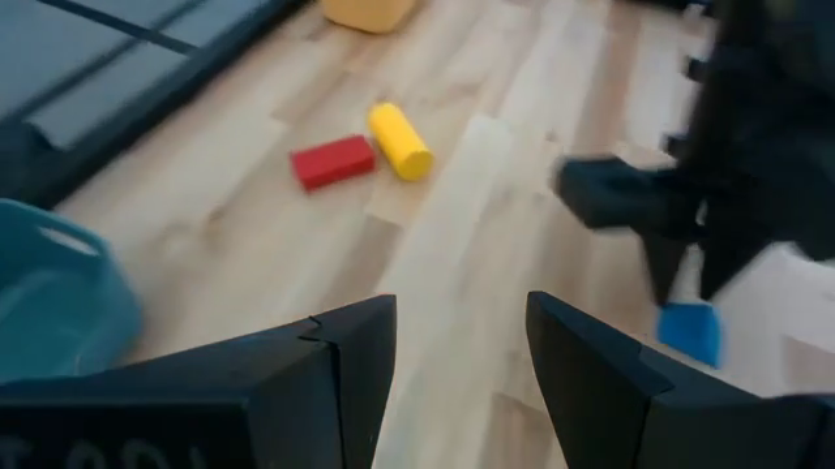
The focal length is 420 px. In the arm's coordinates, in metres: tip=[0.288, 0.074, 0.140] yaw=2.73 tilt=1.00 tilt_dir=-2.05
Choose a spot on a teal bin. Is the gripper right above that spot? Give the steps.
Teal bin: at (71, 314)
Where the gripper would land: (413, 438)
Error right in the picture ≈ -0.203 m
Error up in the picture ≈ 0.061 m
Picture right, in the arm's axes = (cos(yaw), sin(yaw)) = (cos(2.73), sin(2.73)) = (-0.916, 0.400)
Picture up, in the arm's axes = (-sin(yaw), cos(yaw)) = (-0.400, -0.916)
Move = error right · picture right + error up · picture up = -0.203 · (-0.916, 0.400) + 0.061 · (-0.400, -0.916) = (0.162, -0.137) m
Goal = tip + move = (0.288, 0.074) + (0.162, -0.137) = (0.450, -0.063) m
Length of the move = √(0.162² + (-0.137)²) = 0.212 m
Lined up (within 0.02 m)? 0.212 ≥ 0.02, so no
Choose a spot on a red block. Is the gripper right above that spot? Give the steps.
Red block: at (341, 160)
Where the gripper would land: (413, 438)
Error right in the picture ≈ -0.059 m
Error up in the picture ≈ 0.188 m
Picture right, in the arm's axes = (cos(yaw), sin(yaw)) = (cos(2.73), sin(2.73)) = (-0.916, 0.400)
Picture up, in the arm's axes = (-sin(yaw), cos(yaw)) = (-0.400, -0.916)
Move = error right · picture right + error up · picture up = -0.059 · (-0.916, 0.400) + 0.188 · (-0.400, -0.916) = (-0.021, -0.196) m
Goal = tip + move = (0.288, 0.074) + (-0.021, -0.196) = (0.267, -0.122) m
Length of the move = √((-0.021)² + (-0.196)²) = 0.197 m
Lined up (within 0.02 m)? 0.197 ≥ 0.02, so no
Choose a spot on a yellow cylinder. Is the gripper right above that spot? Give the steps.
Yellow cylinder: at (401, 143)
Where the gripper would land: (413, 438)
Error right in the picture ≈ -0.015 m
Error up in the picture ≈ 0.197 m
Picture right, in the arm's axes = (cos(yaw), sin(yaw)) = (cos(2.73), sin(2.73)) = (-0.916, 0.400)
Picture up, in the arm's axes = (-sin(yaw), cos(yaw)) = (-0.400, -0.916)
Move = error right · picture right + error up · picture up = -0.015 · (-0.916, 0.400) + 0.197 · (-0.400, -0.916) = (-0.065, -0.186) m
Goal = tip + move = (0.288, 0.074) + (-0.065, -0.186) = (0.223, -0.112) m
Length of the move = √((-0.065)² + (-0.186)²) = 0.197 m
Lined up (within 0.02 m)? 0.197 ≥ 0.02, so no
